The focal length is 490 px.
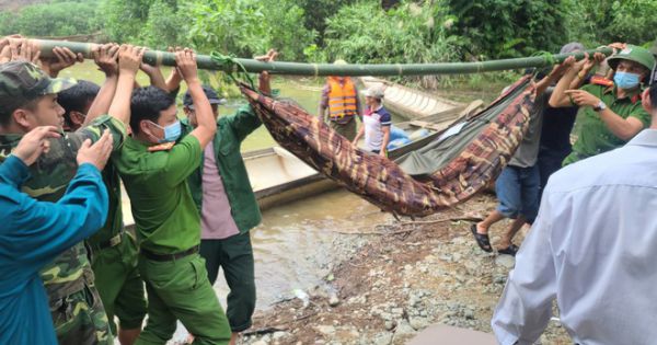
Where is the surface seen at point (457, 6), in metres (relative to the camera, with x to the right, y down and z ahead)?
(3.28, -4.24, 12.53)

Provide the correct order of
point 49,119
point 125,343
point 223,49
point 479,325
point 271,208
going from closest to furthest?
point 49,119, point 125,343, point 479,325, point 271,208, point 223,49

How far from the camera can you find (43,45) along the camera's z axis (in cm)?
177

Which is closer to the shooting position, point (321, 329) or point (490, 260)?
point (321, 329)

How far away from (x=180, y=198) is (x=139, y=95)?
452mm

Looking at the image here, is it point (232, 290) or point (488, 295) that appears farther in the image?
point (488, 295)

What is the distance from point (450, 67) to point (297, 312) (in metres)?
1.97

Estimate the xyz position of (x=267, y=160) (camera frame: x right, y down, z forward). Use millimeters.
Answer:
(-751, -149, 6074)

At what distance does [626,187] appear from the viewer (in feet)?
3.67

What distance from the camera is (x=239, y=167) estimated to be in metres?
2.49

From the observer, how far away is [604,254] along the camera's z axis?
3.80 ft

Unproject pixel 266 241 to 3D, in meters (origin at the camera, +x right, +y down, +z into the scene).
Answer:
(-0.61, 0.68, 4.84)

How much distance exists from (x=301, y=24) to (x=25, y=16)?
43.5 ft

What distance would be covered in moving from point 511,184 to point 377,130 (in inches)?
74.0

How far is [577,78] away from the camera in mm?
2820

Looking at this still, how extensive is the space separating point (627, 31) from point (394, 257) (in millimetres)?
13348

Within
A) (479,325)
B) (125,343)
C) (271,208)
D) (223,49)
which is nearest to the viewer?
(125,343)

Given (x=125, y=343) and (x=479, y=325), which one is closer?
(x=125, y=343)

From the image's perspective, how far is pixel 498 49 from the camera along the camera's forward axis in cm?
1253

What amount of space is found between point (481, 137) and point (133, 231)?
286 centimetres

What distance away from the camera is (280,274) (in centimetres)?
424

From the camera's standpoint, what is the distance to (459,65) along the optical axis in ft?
8.66

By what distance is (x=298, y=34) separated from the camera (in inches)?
589
